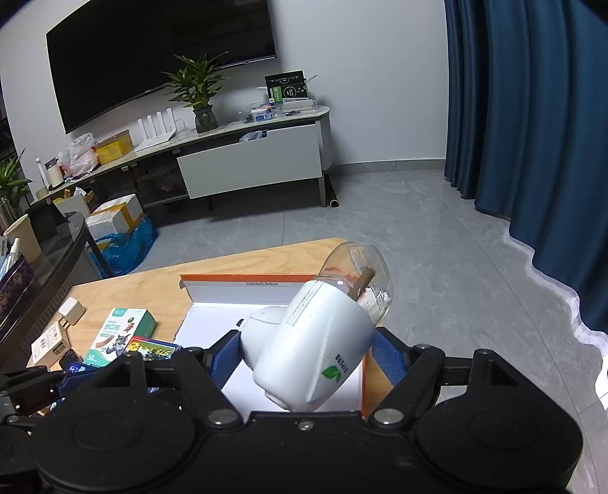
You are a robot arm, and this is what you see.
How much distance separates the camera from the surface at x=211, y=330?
Approximately 0.324 metres
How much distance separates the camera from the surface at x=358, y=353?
Approximately 0.118 metres
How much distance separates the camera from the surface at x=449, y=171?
Approximately 1.364 metres
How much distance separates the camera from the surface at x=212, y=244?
Approximately 1.207 metres
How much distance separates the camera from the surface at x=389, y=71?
Approximately 1.173 metres
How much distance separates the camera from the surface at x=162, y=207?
Approximately 1.461 metres
